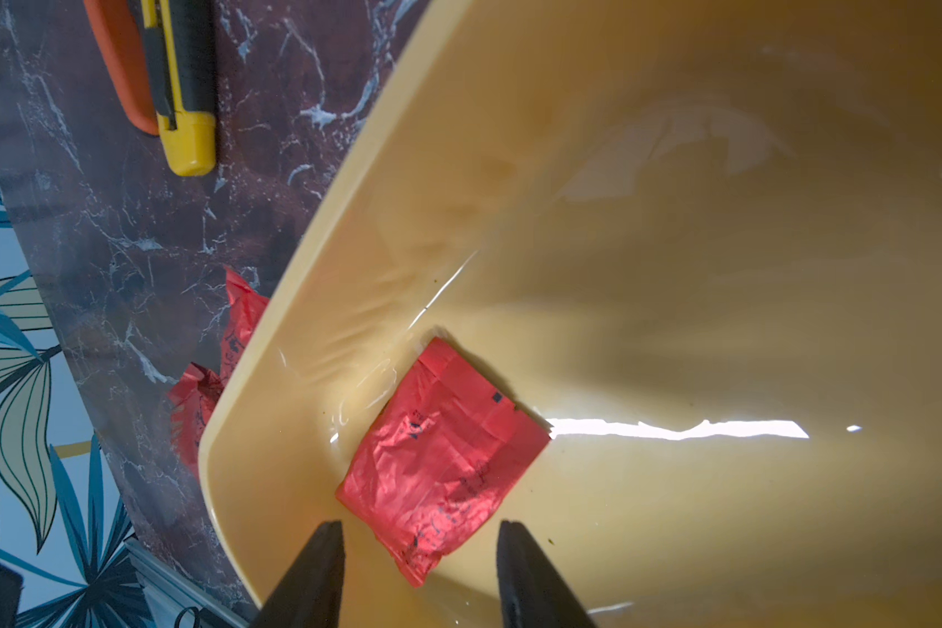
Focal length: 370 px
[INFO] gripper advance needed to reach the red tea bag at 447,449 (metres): 0.044
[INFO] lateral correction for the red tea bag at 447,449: right
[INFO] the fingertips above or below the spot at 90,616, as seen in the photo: above
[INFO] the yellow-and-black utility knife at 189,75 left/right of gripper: left
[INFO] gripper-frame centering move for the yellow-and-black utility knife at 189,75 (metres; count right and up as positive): (-0.104, 0.107)
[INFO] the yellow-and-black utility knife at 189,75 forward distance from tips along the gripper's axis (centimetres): 13.4
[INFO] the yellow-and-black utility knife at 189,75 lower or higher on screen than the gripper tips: higher
